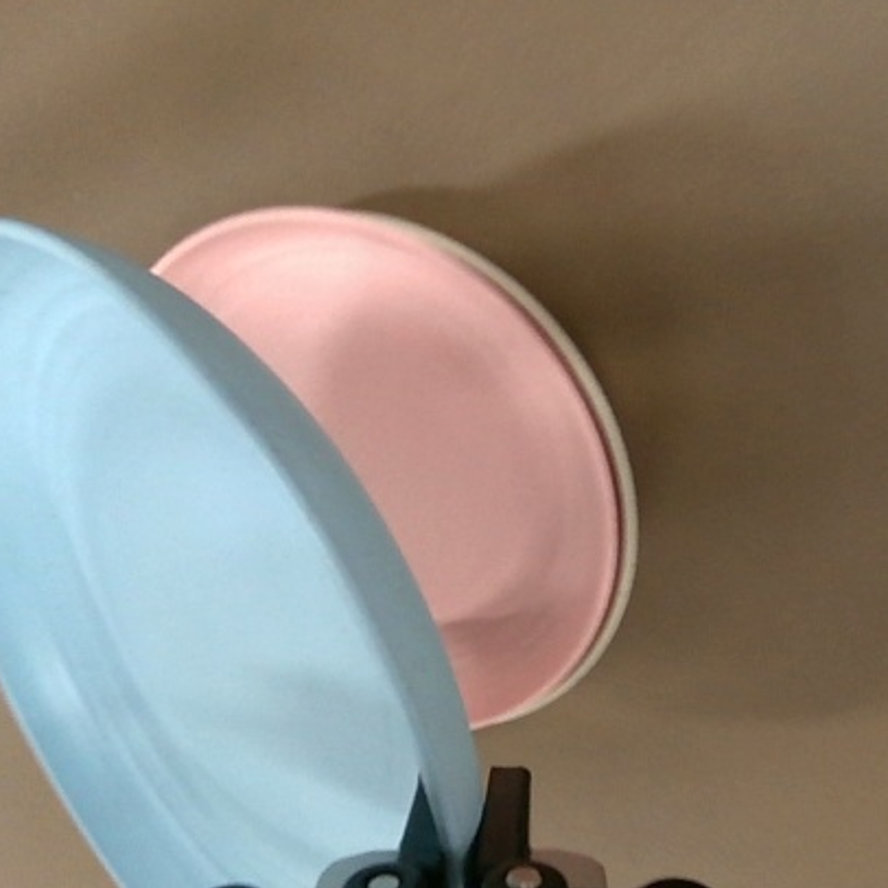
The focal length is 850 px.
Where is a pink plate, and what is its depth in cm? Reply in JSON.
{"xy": [449, 388], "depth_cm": 27.2}
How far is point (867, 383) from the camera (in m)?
0.250
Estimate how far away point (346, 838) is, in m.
0.208
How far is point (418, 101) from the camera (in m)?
0.266
